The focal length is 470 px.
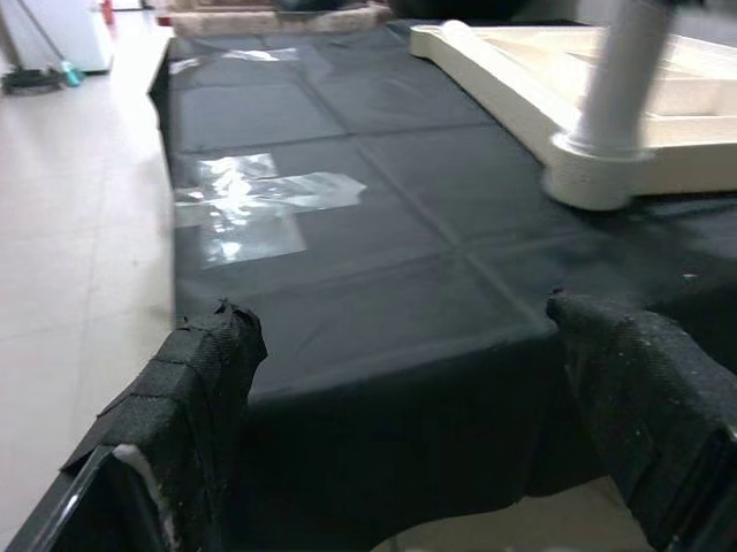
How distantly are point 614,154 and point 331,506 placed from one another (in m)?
0.255

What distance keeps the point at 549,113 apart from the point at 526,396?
252 mm

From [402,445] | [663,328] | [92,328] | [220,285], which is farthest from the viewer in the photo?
[92,328]

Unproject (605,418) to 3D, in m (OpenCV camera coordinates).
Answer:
(0.040, 0.025, 0.082)

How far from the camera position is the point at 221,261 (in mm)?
252

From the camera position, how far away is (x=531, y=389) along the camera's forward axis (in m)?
0.205

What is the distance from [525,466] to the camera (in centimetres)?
22.4

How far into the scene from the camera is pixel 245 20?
1.093 meters

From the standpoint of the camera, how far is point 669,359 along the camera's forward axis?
0.227 ft

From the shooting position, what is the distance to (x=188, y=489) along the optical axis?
70 millimetres

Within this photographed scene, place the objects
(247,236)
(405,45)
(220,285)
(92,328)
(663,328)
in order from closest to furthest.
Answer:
(663,328) < (220,285) < (247,236) < (405,45) < (92,328)

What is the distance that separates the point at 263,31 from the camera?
43.91 inches

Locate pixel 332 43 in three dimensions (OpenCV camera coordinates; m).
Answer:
(-0.070, -0.366, 0.742)

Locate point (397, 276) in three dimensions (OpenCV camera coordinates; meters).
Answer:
(0.011, 0.001, 0.245)

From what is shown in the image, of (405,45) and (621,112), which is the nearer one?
(621,112)

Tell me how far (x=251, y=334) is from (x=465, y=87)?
509 millimetres

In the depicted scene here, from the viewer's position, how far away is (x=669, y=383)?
0.220 ft

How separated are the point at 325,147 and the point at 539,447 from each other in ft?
0.920

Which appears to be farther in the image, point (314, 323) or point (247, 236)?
point (247, 236)

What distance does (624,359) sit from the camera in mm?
77

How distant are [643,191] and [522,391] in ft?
0.665

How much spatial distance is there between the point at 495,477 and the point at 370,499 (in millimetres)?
62

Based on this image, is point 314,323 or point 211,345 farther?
point 314,323
